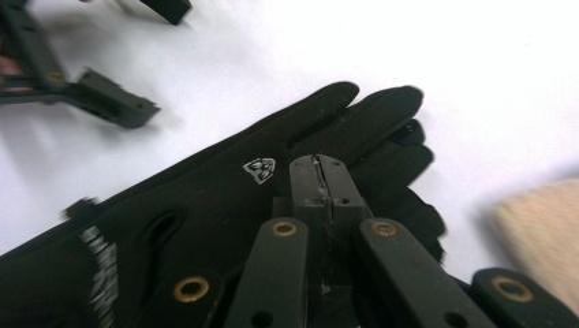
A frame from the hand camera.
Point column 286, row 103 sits 194 millimetres from the camera.
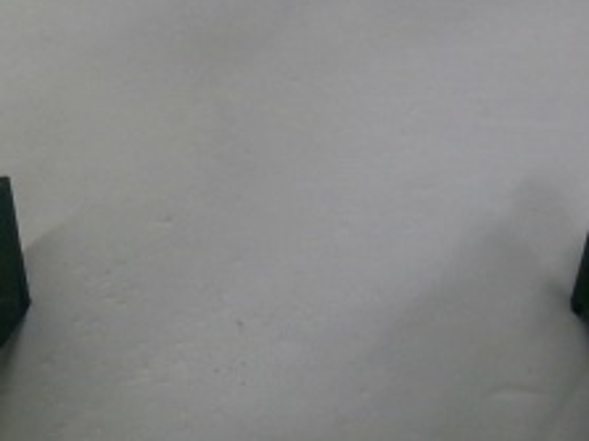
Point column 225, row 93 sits 113 millimetres from the camera.
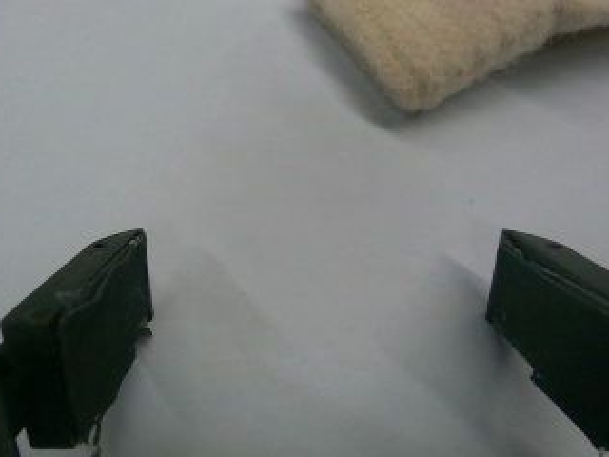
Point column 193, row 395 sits 93 millimetres from the camera.
